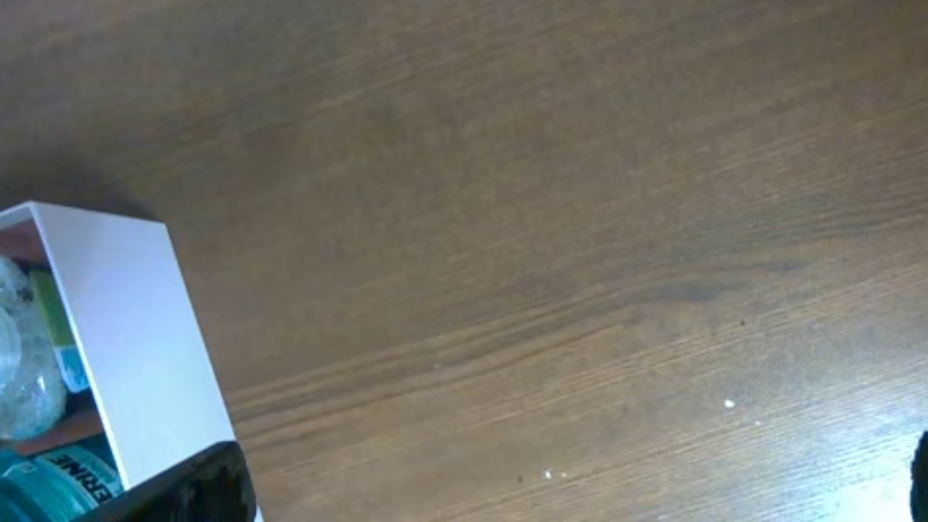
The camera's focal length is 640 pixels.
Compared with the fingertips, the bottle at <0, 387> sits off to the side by 228 millimetres left.
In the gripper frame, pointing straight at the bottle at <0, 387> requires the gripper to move down.
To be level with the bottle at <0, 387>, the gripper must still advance 137 millimetres.
